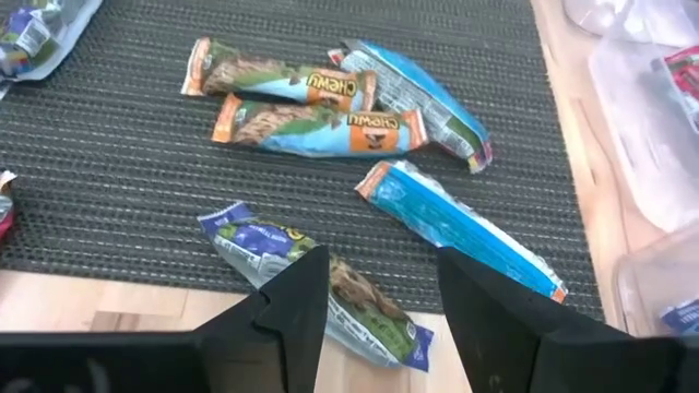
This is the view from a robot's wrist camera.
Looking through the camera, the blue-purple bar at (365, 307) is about seventeen centimetres away.
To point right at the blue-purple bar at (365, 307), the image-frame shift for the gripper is down.
